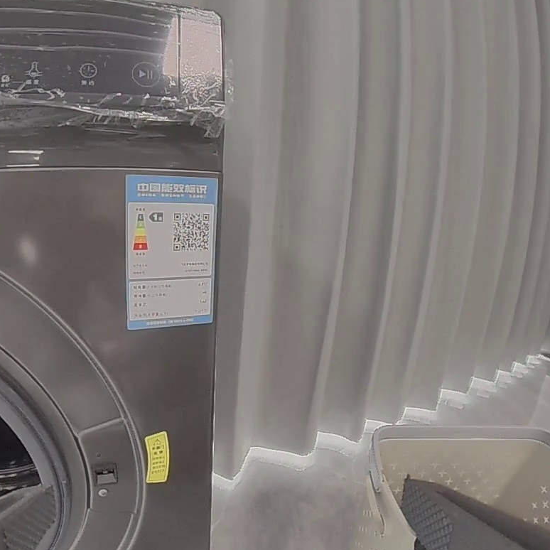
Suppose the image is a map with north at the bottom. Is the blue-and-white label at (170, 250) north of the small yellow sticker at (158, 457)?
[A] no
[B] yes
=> A
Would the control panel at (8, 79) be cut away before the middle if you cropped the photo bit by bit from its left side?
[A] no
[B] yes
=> B
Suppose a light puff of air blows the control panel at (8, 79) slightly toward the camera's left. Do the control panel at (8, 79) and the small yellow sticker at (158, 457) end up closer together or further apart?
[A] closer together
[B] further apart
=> B
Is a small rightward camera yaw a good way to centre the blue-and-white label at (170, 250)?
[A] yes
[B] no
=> B
